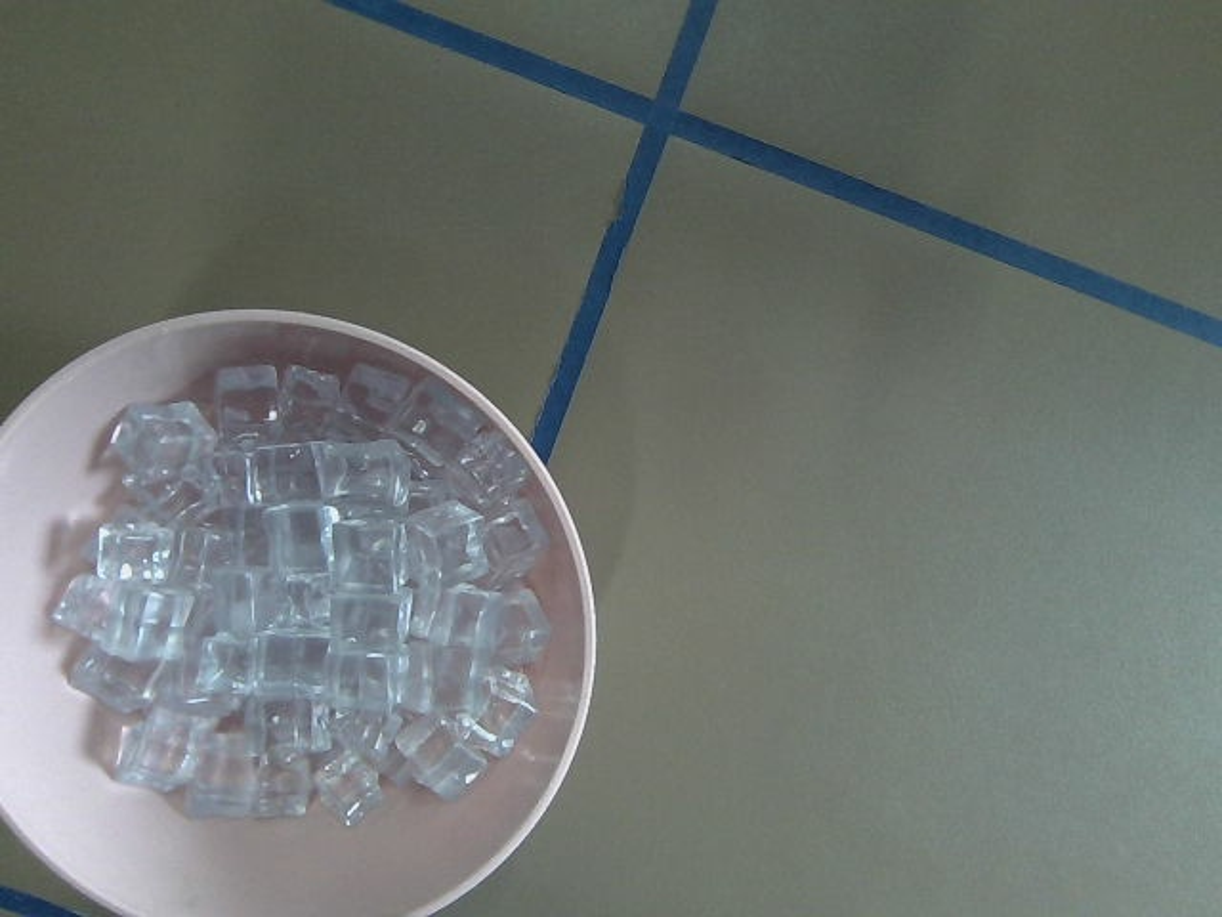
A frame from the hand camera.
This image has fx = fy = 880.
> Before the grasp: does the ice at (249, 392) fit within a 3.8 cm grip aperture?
yes
